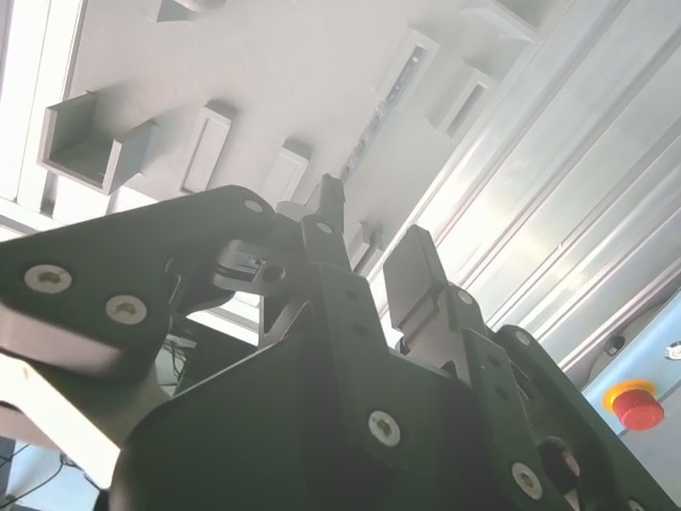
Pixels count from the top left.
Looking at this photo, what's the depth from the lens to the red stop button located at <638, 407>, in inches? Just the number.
11.2
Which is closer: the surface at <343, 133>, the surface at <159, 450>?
surface at <159, 450>
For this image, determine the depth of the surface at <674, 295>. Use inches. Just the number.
10.8
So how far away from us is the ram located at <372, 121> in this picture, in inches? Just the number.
9.1
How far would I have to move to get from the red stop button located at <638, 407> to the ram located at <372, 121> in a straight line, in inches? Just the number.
10.4
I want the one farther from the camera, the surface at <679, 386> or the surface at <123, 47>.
surface at <679, 386>
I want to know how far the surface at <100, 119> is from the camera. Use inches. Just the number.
9.5
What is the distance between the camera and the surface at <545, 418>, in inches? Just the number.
4.0
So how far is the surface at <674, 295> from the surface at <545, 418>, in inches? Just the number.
9.5
